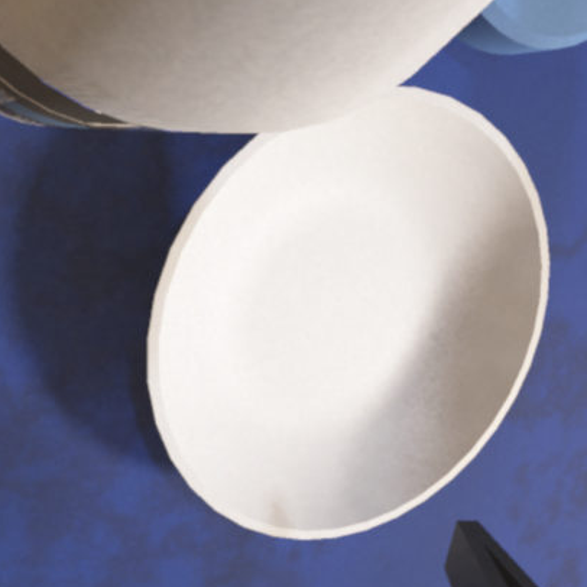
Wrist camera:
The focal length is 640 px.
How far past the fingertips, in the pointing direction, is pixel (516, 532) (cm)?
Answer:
Approx. 12.1 centimeters.
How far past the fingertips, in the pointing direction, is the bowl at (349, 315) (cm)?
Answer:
Approx. 10.4 centimeters.
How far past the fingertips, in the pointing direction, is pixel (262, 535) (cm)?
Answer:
Approx. 8.3 centimeters.
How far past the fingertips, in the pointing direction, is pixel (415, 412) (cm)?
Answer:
Approx. 10.1 centimeters.
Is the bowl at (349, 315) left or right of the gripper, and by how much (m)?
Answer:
Something like 0.049 meters to the right.
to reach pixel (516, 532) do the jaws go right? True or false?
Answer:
True
